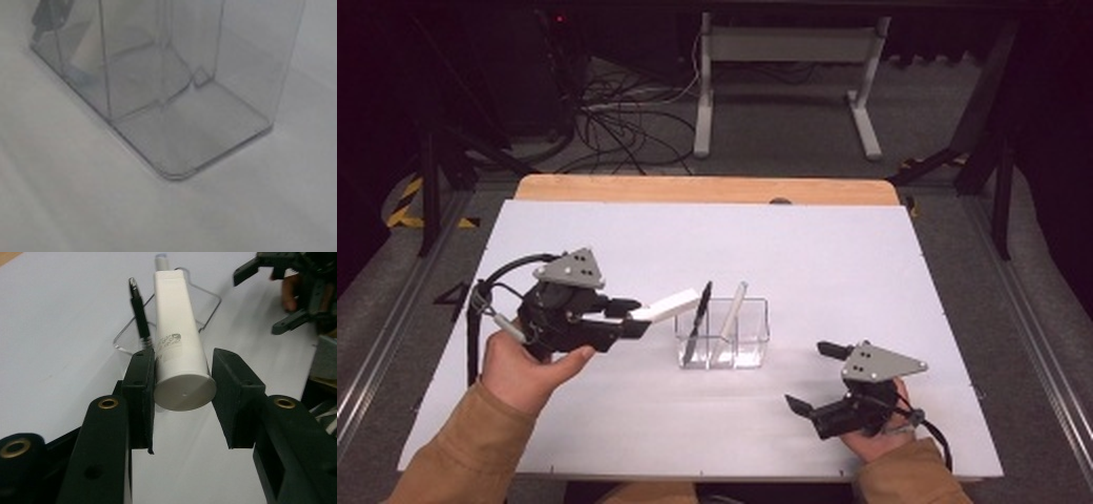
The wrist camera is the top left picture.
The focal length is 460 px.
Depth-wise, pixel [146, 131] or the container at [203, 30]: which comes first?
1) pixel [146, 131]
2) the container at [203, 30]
2
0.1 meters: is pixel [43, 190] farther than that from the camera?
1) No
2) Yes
2
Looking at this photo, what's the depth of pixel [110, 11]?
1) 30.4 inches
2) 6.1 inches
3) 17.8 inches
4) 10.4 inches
2
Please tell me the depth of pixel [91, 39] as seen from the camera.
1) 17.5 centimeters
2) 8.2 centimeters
1
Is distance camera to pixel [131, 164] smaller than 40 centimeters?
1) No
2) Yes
2
